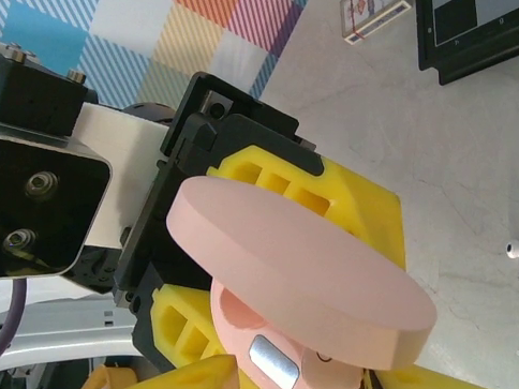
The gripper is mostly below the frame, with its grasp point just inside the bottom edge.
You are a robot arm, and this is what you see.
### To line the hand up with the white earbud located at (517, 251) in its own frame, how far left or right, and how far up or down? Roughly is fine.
Right 0.18 meters; down 0.10 meters.

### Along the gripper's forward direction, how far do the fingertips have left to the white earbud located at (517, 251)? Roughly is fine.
About 0.23 meters.

